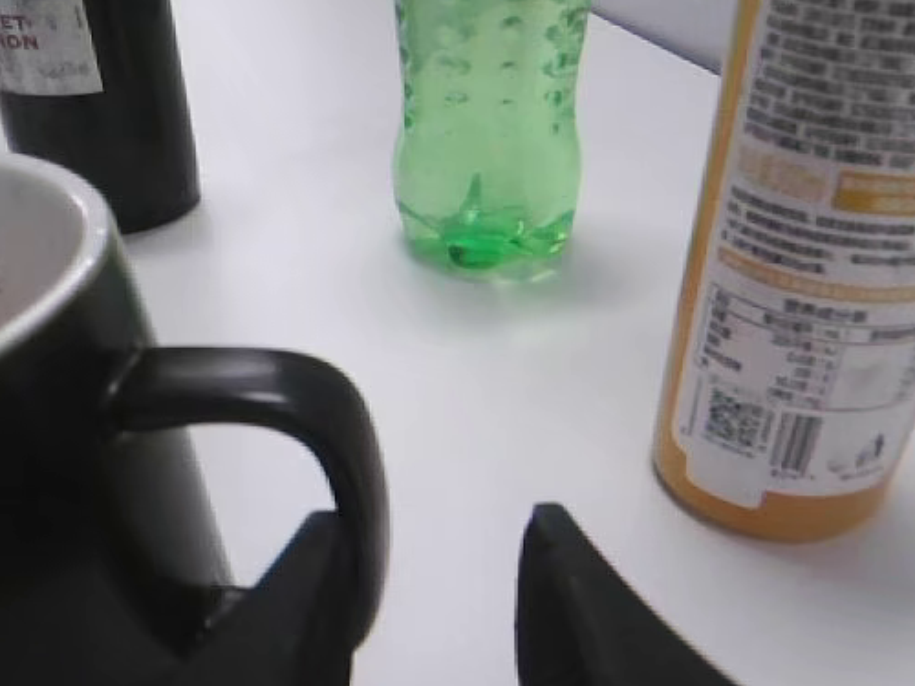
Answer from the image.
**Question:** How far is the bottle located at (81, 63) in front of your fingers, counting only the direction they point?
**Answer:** 19.1 centimetres

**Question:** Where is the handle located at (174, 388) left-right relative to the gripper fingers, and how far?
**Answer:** left: 3.2 centimetres

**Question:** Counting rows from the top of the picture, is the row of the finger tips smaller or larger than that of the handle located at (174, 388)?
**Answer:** larger

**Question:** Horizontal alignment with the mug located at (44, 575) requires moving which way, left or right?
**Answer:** left

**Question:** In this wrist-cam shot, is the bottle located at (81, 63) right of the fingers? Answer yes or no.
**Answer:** no

